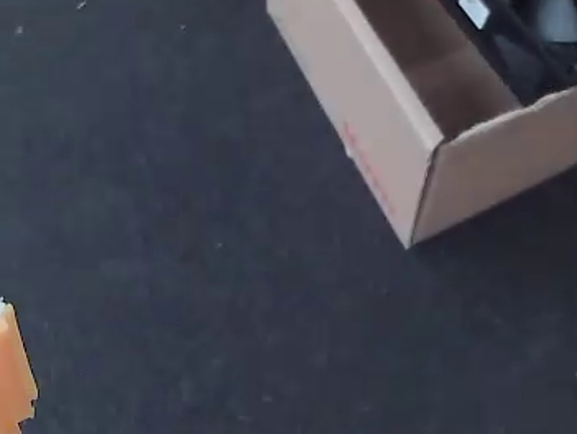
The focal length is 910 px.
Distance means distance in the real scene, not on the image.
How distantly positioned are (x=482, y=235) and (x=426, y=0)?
11.4 cm

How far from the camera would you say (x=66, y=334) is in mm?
344

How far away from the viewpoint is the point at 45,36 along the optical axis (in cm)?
39.8

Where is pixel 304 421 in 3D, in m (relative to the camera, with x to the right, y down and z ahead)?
(0.005, 0.076, 0.329)

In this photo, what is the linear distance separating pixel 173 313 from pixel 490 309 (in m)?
0.123

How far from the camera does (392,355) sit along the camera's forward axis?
0.338 metres

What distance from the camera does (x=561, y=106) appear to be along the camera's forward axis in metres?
0.290

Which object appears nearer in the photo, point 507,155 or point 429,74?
point 507,155

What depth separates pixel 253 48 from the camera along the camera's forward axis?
392 mm

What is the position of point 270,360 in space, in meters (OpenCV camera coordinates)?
(-0.007, 0.054, 0.339)

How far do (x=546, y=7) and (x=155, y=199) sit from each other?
0.171 metres

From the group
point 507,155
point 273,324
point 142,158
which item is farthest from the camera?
point 142,158

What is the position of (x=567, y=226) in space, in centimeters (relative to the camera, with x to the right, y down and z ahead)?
(11.3, 0.4, 35.6)

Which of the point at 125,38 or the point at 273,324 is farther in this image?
the point at 125,38

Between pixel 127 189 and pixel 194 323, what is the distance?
6.4 centimetres

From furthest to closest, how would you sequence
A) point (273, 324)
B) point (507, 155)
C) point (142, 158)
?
point (142, 158), point (273, 324), point (507, 155)

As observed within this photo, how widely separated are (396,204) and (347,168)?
0.126 feet

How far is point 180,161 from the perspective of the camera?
1.220 feet

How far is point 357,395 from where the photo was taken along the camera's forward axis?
33.3 centimetres

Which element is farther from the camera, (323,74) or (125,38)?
(125,38)

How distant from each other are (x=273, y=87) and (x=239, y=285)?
89 millimetres

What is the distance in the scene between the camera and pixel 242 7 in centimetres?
40.1

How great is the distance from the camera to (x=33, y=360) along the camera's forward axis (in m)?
0.340
